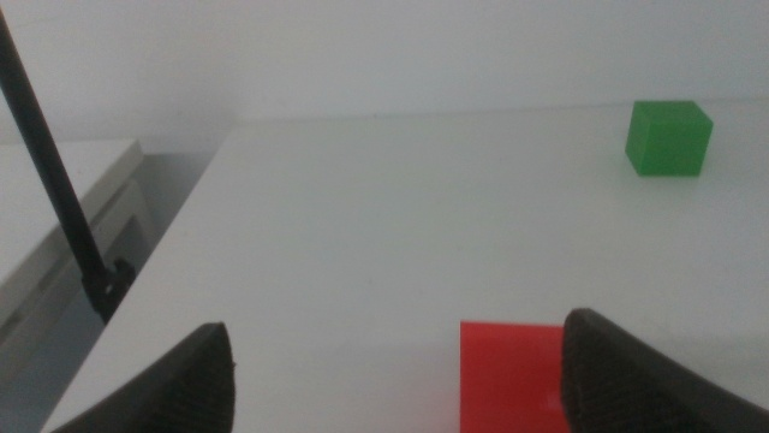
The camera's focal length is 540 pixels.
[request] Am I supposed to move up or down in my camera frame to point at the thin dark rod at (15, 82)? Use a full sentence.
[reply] To face the thin dark rod at (15, 82) head-on, the arm should shift in its camera frame up.
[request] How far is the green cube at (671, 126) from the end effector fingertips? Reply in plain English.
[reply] Straight-line range from the fingertips to the green cube at (671, 126): 0.422 m.
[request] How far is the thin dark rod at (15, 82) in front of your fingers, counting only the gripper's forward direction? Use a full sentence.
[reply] The gripper's remaining advance to be level with the thin dark rod at (15, 82) is 0.251 m.
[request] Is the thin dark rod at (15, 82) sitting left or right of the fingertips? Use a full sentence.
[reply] With respect to the fingers, the thin dark rod at (15, 82) is located on the left.
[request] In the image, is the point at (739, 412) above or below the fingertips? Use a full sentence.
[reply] In the image, the point at (739, 412) is below the fingertips.
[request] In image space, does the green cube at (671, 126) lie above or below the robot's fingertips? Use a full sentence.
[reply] The green cube at (671, 126) appears above the robot's fingertips in the camera image.
